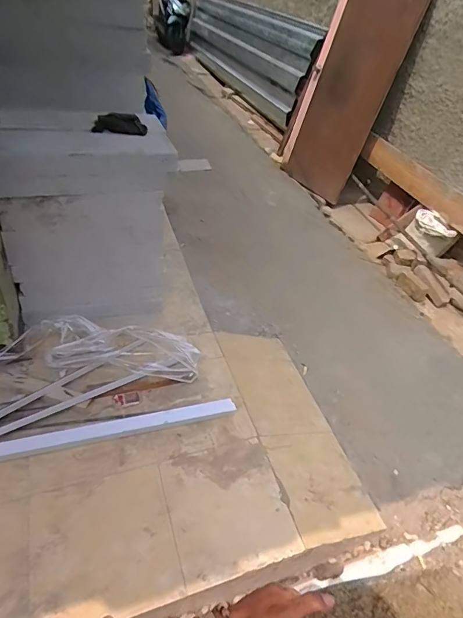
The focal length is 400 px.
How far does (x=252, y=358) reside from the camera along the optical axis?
1800 millimetres

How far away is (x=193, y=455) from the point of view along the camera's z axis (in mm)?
1376

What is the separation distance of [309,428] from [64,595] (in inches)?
38.71

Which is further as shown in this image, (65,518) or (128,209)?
(128,209)

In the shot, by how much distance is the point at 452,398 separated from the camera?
1868mm

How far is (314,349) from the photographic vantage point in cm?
202.2

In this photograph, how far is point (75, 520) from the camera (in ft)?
3.837

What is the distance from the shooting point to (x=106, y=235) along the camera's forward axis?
158.7cm

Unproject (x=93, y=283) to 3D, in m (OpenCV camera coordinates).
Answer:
(-0.571, -0.105, 1.669)

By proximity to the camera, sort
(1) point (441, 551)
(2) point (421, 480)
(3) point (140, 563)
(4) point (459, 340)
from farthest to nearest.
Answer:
(4) point (459, 340) > (2) point (421, 480) > (1) point (441, 551) > (3) point (140, 563)

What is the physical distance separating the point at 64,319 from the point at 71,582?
2.820 feet

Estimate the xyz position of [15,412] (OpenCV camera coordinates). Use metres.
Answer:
(-0.709, 0.341, 1.320)

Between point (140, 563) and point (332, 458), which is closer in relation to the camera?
point (140, 563)

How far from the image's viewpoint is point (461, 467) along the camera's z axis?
165.0 centimetres

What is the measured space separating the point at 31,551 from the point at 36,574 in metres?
0.058

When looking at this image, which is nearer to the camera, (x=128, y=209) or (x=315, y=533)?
(x=315, y=533)

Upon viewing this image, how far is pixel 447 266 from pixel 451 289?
14.8cm

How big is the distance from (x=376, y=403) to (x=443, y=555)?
593mm

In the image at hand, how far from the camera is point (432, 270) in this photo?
8.259ft

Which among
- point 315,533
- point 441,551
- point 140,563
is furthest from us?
point 441,551

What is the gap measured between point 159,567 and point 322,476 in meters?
0.644

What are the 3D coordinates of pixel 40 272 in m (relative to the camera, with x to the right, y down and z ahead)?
(-0.739, -0.143, 1.555)

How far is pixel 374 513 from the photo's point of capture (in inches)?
56.60
